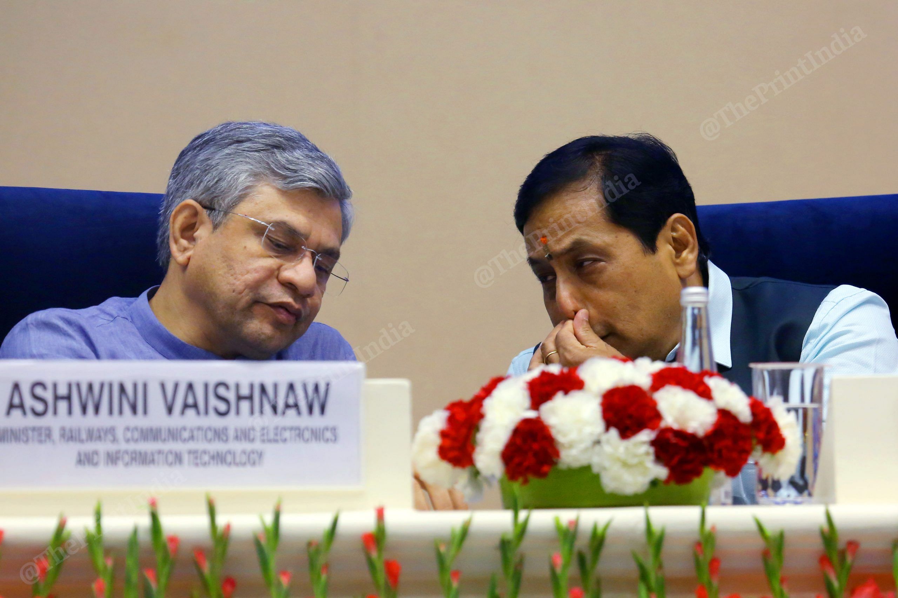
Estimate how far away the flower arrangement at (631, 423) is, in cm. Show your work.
Opposite edges: (414, 436), (798, 426)
Physical span: about 38.4 cm
Span in pixels = sqrt((798 - 414)^2 + (436 - 426)^2) = 384 px
Focal length: about 4870 px
Depth = focal length * physical span / span in pixels = 4870 * 38.4 / 384 = 487.0 cm
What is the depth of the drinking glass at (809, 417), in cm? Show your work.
Opposite edges: (786, 362), (786, 503)
Physical span: about 14.4 cm
Span in pixels = 503 - 362 = 141 px
Depth = focal length * physical span / span in pixels = 4870 * 14.4 / 141 = 497.4 cm
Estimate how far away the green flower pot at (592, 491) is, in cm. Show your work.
Opposite edges: (500, 488), (709, 484)
Physical span: about 20.9 cm
Span in pixels = sqrt((709 - 500)^2 + (488 - 484)^2) = 209 px
Depth = focal length * physical span / span in pixels = 4870 * 20.9 / 209 = 487.0 cm
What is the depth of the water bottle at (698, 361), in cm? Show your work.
Opposite edges: (687, 287), (716, 504)
Physical span: about 22.7 cm
Span in pixels = sqrt((716 - 687)^2 + (504 - 287)^2) = 219 px
Depth = focal length * physical span / span in pixels = 4870 * 22.7 / 219 = 504.8 cm
